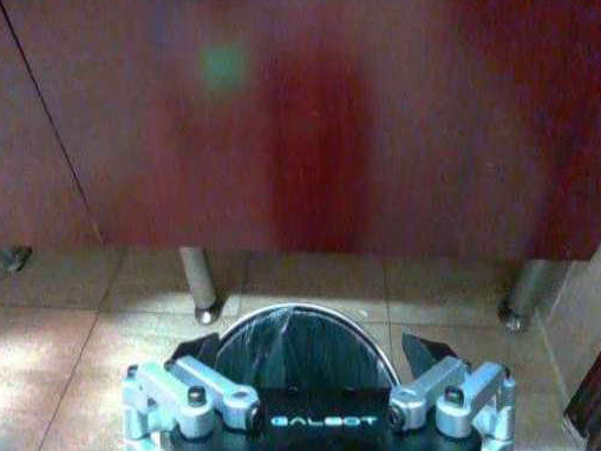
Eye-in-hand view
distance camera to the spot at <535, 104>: 45.3 centimeters
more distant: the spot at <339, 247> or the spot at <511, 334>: the spot at <511, 334>
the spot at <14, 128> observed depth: 51.2 centimeters
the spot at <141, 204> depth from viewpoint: 57.6 centimeters
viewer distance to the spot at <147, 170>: 54.0 centimeters
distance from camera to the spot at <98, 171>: 54.6 centimeters
